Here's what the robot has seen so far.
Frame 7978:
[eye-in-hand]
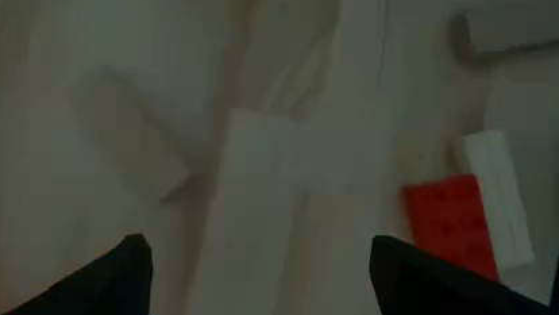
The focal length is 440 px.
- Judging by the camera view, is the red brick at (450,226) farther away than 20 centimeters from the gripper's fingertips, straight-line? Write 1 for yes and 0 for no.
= 0
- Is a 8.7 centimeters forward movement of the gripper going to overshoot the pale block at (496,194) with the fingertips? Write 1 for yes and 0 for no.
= 0
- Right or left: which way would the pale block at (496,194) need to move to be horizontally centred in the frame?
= left
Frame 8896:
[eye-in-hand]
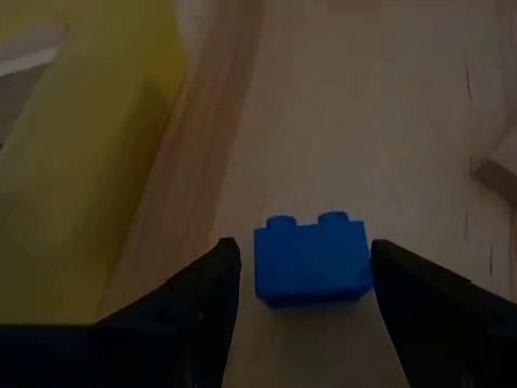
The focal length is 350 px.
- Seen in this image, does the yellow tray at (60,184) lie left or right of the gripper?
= left
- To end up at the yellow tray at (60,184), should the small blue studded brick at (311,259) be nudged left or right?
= left
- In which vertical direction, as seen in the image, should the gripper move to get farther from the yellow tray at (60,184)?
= down
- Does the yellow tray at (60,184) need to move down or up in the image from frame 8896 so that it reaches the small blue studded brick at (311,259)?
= down
